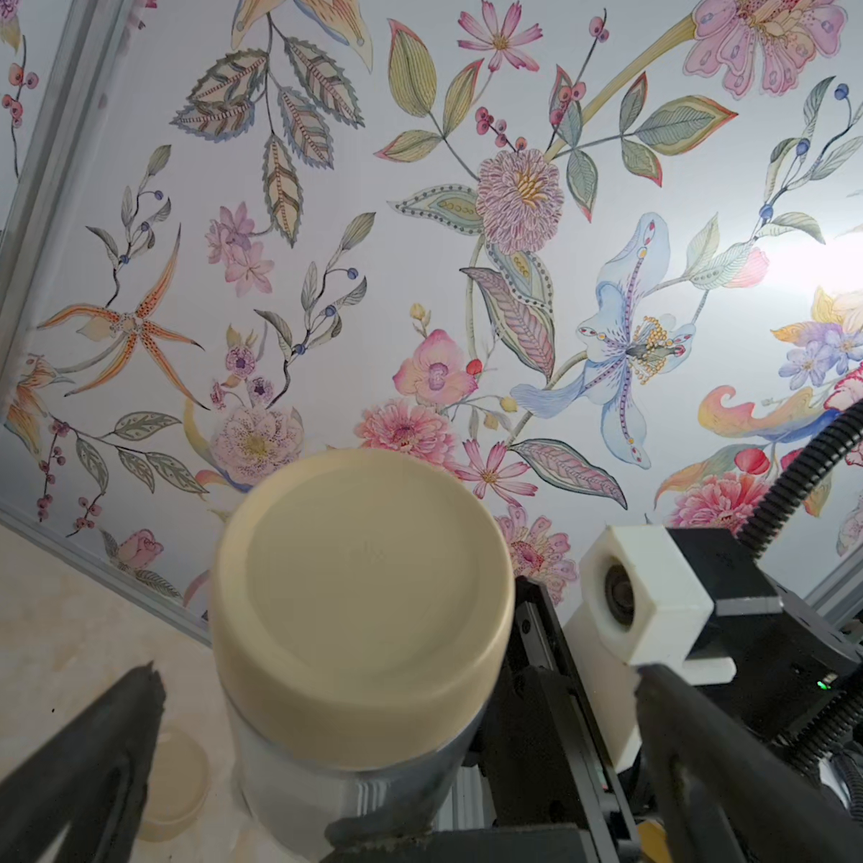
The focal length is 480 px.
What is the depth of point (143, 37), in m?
0.499
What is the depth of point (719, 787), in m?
0.073
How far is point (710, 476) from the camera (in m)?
0.587
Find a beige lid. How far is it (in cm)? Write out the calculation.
Pixel: (362, 577)
Endpoints: (211, 598), (510, 620)
Apparent span = √((510 − 211)² + (620 − 598)²) = 300 px
Real span ≈ 7.0 cm
Distance = focal length × real span ÷ apparent span = 480 × 7.0 ÷ 300 = 11.2 cm
